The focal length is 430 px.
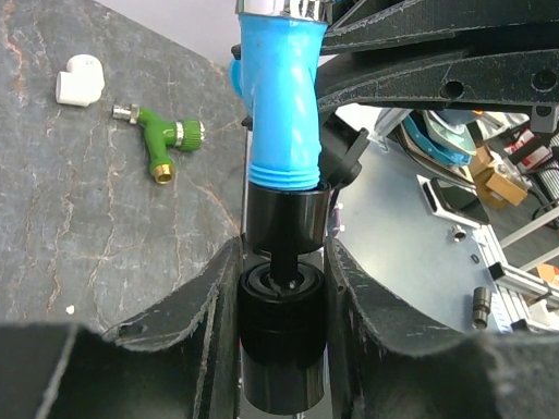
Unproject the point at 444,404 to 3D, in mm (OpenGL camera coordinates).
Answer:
(15, -18, -39)

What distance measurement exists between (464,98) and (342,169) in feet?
0.97

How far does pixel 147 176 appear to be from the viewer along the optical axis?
18.77 inches

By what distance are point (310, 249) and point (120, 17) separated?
2.065 ft

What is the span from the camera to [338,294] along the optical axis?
0.314 ft

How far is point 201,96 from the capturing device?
61.6cm

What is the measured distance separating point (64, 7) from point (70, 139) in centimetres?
24.3

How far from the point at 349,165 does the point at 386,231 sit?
24.6cm

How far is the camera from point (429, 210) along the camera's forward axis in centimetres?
79.1

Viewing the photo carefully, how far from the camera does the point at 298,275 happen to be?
12.4 centimetres

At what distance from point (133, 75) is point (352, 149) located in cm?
31.3

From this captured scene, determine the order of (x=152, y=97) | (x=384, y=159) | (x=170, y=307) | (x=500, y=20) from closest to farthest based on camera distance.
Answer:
(x=170, y=307) → (x=500, y=20) → (x=152, y=97) → (x=384, y=159)

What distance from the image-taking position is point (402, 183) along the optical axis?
795 mm

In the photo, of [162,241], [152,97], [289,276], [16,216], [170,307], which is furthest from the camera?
[152,97]

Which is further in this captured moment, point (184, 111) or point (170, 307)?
point (184, 111)

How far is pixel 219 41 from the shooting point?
714 millimetres

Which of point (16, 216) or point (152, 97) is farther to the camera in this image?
point (152, 97)

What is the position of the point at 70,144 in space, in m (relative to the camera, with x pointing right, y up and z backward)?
(-0.218, 0.068, -0.446)

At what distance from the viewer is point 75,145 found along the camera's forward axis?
448 mm

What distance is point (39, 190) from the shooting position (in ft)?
1.30

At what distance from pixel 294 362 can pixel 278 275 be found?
2.4 cm

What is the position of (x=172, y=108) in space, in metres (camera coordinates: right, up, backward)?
(-0.142, 0.136, -0.568)
